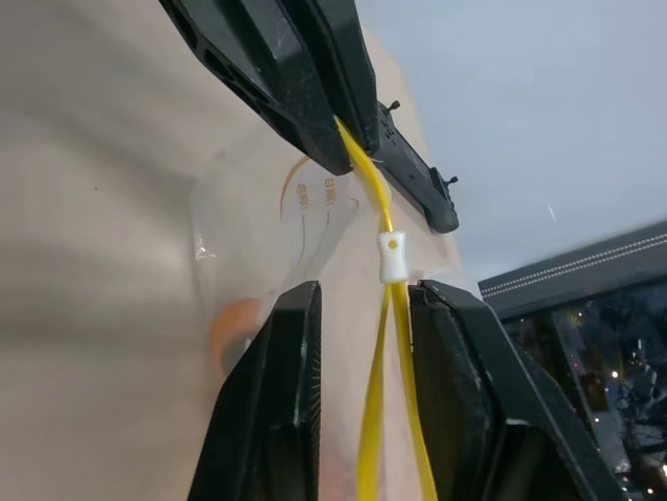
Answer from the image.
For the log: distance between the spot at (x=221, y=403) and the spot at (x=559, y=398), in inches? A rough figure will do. 2 in
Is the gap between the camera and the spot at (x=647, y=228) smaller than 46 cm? No
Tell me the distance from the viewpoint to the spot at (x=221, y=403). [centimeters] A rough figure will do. 6 cm
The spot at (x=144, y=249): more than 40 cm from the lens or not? No
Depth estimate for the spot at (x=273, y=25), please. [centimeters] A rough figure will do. 8 cm
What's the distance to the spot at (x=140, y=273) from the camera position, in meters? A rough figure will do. 0.18 m
